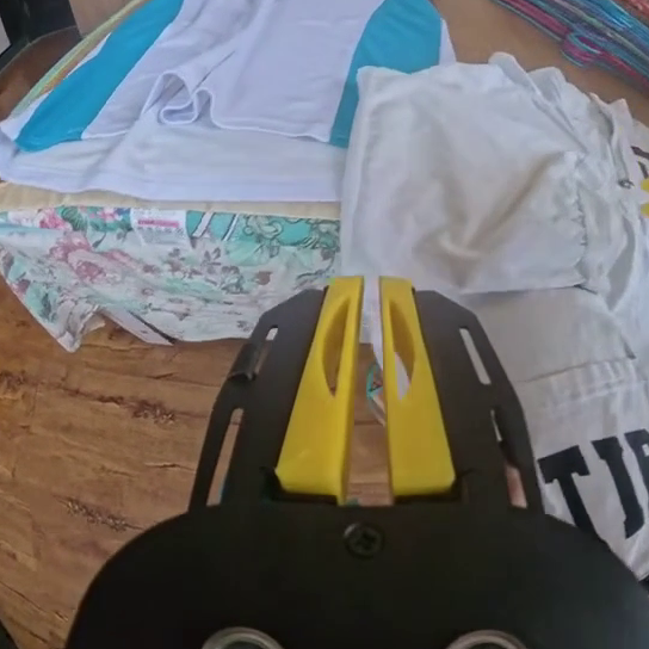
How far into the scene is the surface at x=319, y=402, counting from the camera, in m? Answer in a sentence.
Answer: The distance between the lens and the surface at x=319, y=402 is 0.079 m.
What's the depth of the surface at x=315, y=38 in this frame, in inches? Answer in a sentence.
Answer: The depth of the surface at x=315, y=38 is 12.8 in.
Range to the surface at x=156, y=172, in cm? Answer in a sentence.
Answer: The range from the camera to the surface at x=156, y=172 is 24.1 cm.
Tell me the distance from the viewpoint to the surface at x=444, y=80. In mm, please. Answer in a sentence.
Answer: Measured from the camera, the surface at x=444, y=80 is 279 mm away.
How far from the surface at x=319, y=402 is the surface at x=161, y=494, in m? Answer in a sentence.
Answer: The surface at x=319, y=402 lies at a distance from the surface at x=161, y=494 of about 0.774 m.
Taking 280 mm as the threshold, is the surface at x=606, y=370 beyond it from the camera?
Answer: Nope
